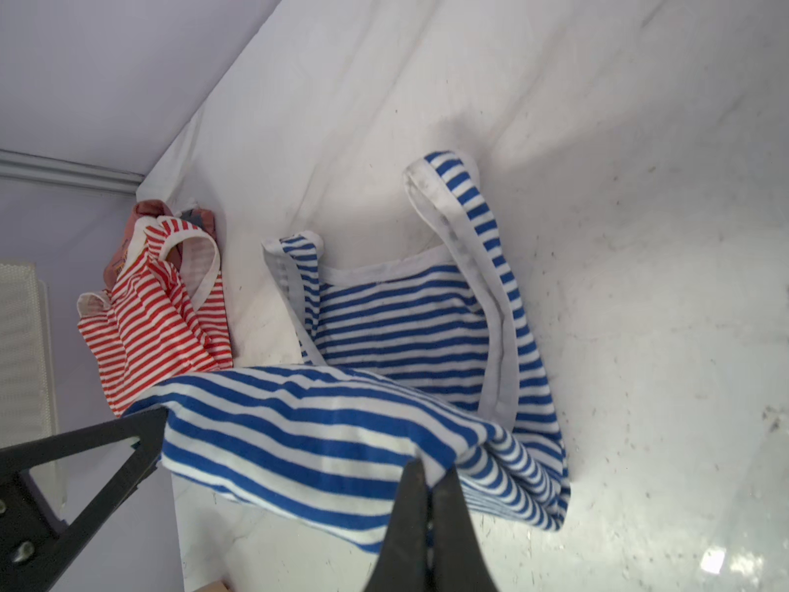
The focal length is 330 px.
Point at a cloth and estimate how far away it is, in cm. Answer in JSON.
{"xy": [154, 325], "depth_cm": 36.0}
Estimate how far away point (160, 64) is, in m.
0.39
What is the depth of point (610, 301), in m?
0.16
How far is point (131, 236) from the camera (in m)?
0.39
